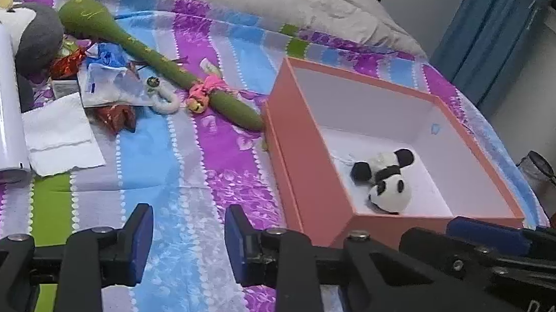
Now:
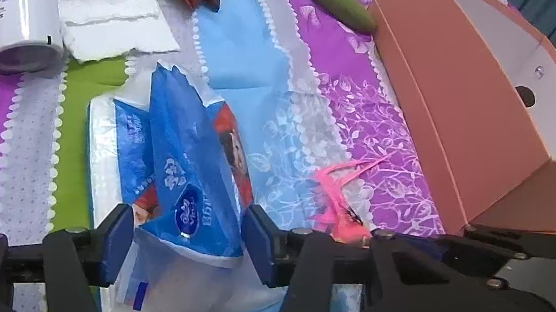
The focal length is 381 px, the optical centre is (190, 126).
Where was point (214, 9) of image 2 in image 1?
[132, 130]
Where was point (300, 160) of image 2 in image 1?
[184, 232]
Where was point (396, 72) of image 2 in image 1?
[275, 160]
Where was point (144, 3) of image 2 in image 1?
[82, 132]
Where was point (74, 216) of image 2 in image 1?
hidden
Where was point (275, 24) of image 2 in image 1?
[177, 137]
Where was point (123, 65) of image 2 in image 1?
[68, 178]
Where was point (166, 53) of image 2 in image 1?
[96, 167]
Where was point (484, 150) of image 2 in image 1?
[320, 212]
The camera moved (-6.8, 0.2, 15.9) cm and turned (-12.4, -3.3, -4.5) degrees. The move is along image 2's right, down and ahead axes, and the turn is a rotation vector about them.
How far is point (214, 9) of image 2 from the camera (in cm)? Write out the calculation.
In image 1: (132, 130)
Lens distortion: small
Corrected for the turn = (132, 130) rotated by (12.4, 3.3, 4.5) degrees = (156, 43)
Parallax in x = 156 - 214 = -58 px
Pixels from centre = 156 - 190 = -34 px
Depth = (focal length * move right - pixels from centre * move ahead) / parallax = (381 * (-6.8) - (-34) * 15.9) / (-58) = (-2590.8 - (-540.6)) / (-58) = -2050.2 / (-58) = 35.3 cm
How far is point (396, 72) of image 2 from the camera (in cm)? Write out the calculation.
In image 1: (275, 160)
Lens distortion: too large to triangulate
Depth by eye ≈ 35.7 cm
